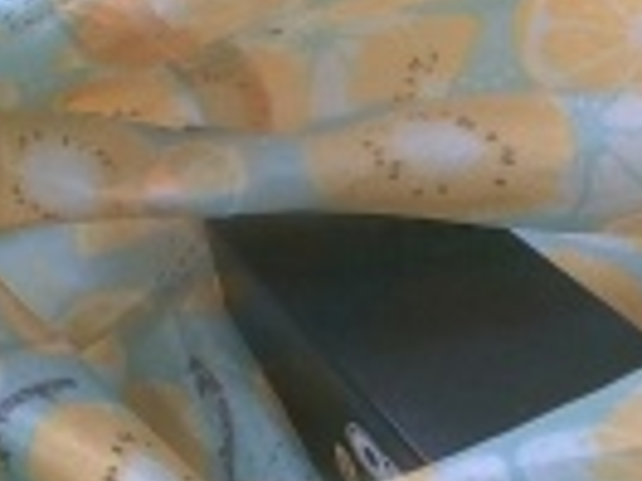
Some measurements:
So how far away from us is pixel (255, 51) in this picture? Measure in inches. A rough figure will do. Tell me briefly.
The z-distance from the camera to pixel (255, 51) is 8 in.
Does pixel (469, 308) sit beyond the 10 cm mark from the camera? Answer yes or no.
yes
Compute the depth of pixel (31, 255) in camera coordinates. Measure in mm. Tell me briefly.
In camera coordinates, pixel (31, 255) has a depth of 210 mm.
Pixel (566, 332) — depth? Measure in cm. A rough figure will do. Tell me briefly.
The z-distance from the camera to pixel (566, 332) is 19 cm.
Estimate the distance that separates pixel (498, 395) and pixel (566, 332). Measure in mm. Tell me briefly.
Pixel (566, 332) lies at a distance from pixel (498, 395) of about 19 mm.
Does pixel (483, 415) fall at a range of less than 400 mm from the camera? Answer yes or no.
yes
